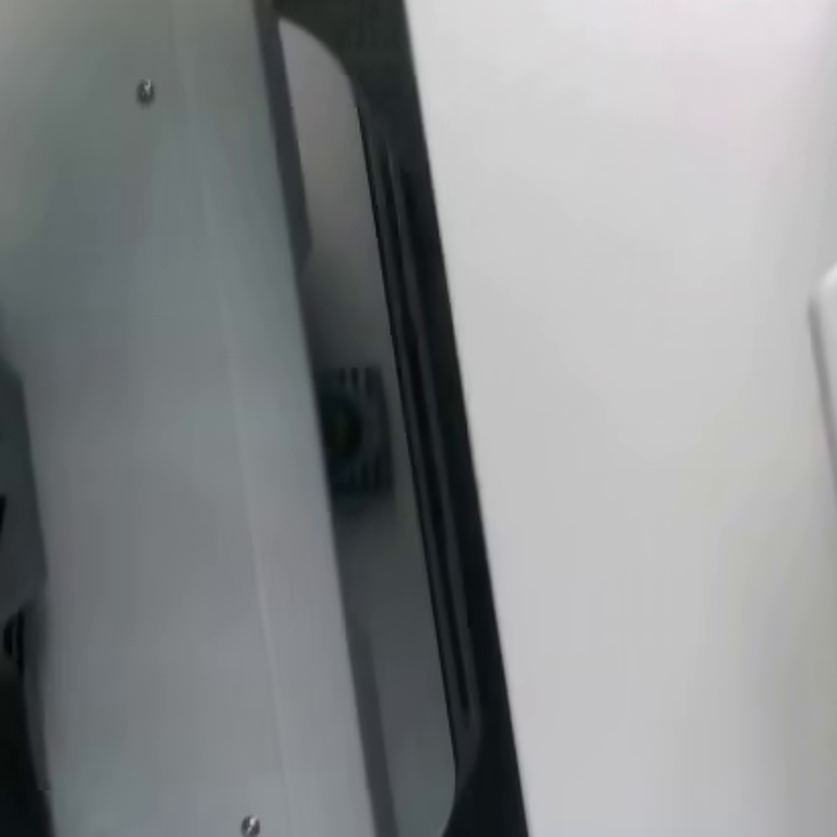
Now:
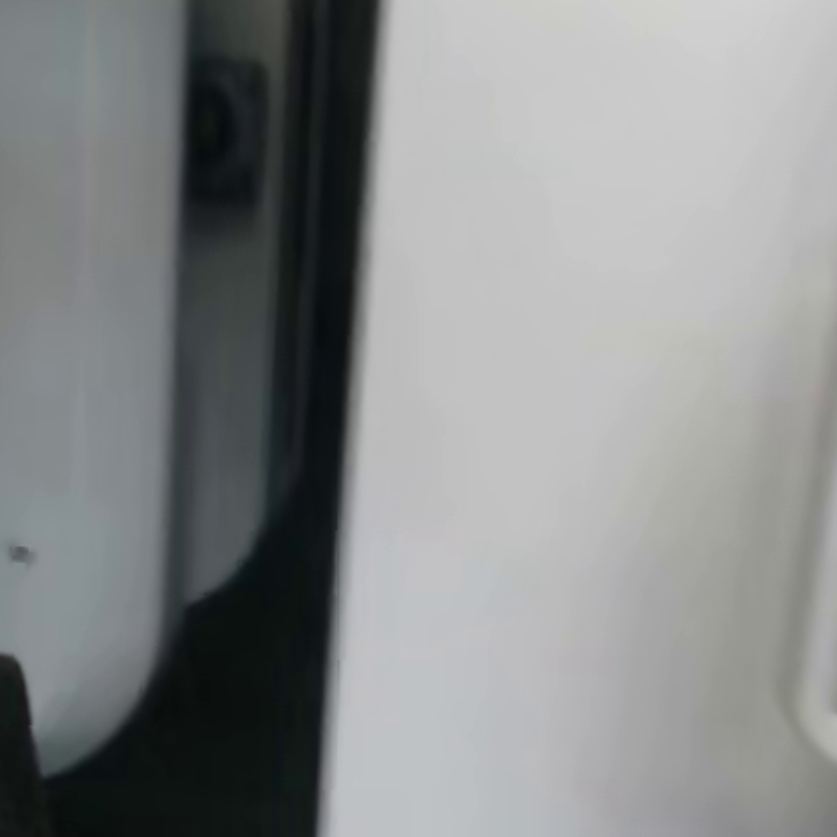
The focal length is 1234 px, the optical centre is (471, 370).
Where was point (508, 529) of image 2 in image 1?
[663, 688]
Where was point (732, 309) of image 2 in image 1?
[803, 470]
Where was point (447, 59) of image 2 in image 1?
[537, 324]
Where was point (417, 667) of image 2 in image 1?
[611, 827]
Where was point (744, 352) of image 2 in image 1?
[823, 503]
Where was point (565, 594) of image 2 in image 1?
[724, 738]
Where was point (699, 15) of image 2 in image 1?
[720, 252]
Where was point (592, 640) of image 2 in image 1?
[756, 777]
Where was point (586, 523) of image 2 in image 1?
[726, 672]
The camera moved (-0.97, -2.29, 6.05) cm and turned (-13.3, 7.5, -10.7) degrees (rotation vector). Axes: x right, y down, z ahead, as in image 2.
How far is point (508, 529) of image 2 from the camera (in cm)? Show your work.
In image 1: (663, 688)
Lens distortion: small
Corrected for the turn = (663, 688) rotated by (13.3, -7.5, 10.7) degrees = (463, 408)
Parallax in y = 408 − 529 = -121 px
Pixels from centre = 408 − 370 = 38 px
Depth = (focal length × move down − pixels from centre × move ahead) / parallax = (1234 × (-2.29) − 38 × 6.05) / (-121) = (-2825.86 − 229.9) / (-121) = -3055.76 / (-121) = 25.3 cm
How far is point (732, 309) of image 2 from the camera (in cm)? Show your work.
In image 1: (803, 470)
Lens distortion: small
Corrected for the turn = (803, 470) rotated by (13.3, -7.5, 10.7) degrees = (639, 228)
Parallax in x = 639 − 732 = -93 px
Pixels from centre = 639 − 471 = 168 px
Depth = (focal length × move right − pixels from centre × move ahead) / parallax = (1234 × (-0.97) − 168 × 6.05) / (-93) = (-1196.98 − 1016.4) / (-93) = -2213.38 / (-93) = 23.8 cm
